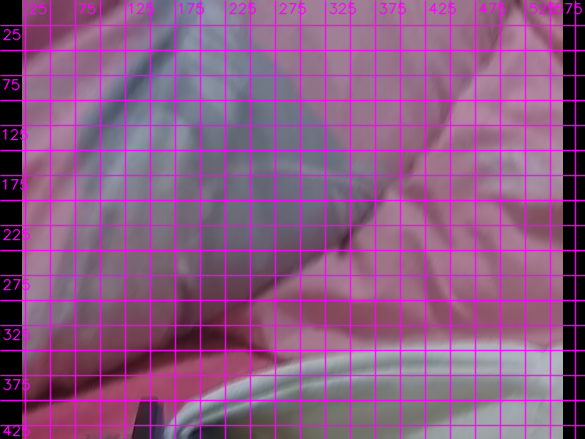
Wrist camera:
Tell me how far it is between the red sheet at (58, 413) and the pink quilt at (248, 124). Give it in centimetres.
14.4 cm
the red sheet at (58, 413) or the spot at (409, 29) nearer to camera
the red sheet at (58, 413)
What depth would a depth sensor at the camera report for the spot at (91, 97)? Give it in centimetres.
23.9 cm
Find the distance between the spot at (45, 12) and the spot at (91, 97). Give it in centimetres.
7.1 cm
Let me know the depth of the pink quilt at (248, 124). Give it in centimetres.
24.6 cm
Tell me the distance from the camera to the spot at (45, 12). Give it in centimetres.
26.4 cm
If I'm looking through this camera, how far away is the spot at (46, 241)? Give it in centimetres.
21.3 cm
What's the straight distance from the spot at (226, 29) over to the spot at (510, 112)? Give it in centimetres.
14.9 cm
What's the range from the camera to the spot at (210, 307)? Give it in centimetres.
25.3 cm
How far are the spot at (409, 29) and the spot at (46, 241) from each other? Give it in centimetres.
20.7 cm
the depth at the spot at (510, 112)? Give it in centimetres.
27.6 cm
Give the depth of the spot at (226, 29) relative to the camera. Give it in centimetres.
25.0 cm
